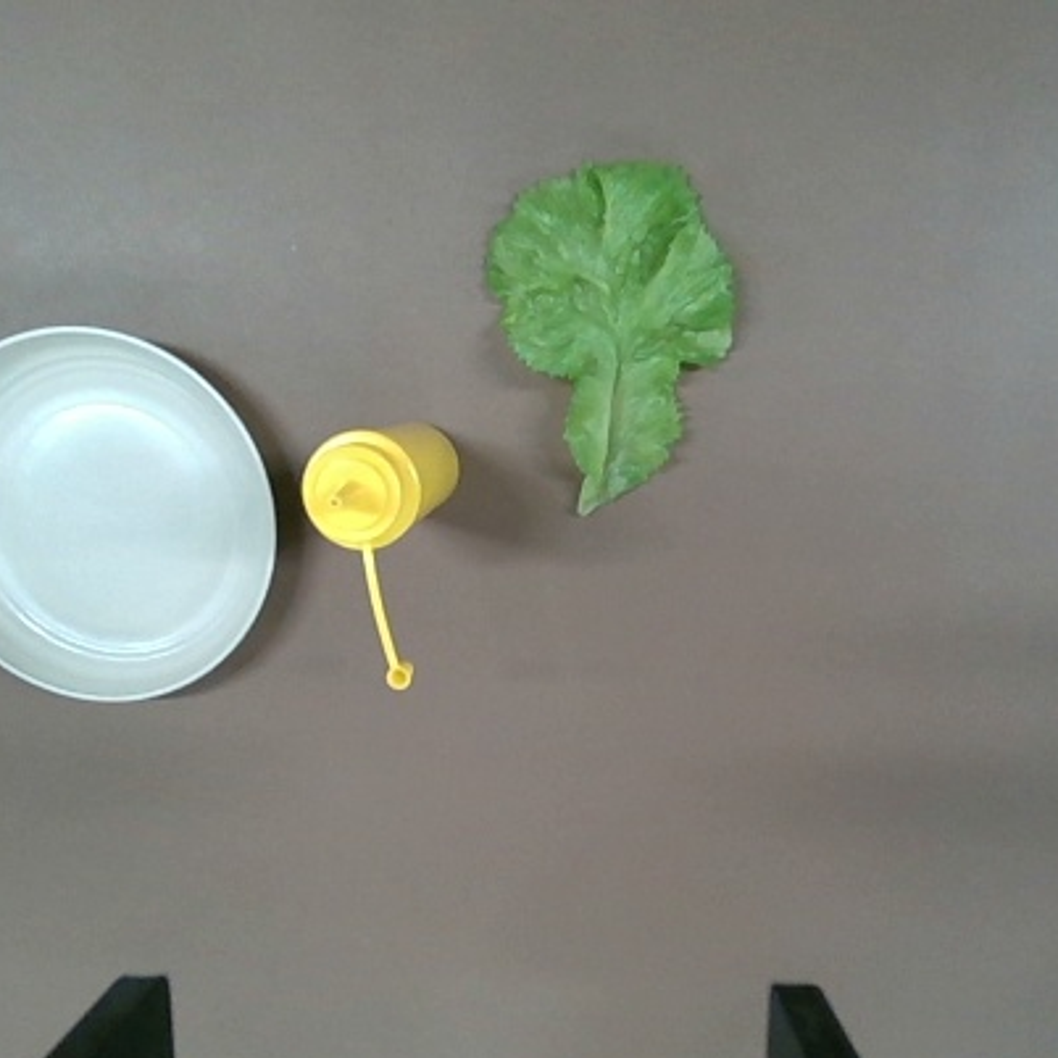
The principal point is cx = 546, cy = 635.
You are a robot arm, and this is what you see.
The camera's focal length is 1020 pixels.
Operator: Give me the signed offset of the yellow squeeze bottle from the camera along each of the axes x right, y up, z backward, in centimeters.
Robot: [-6.7, 5.8, -39.1]
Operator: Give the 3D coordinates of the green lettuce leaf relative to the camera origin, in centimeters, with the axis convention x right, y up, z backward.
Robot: [2.9, 17.9, -49.7]
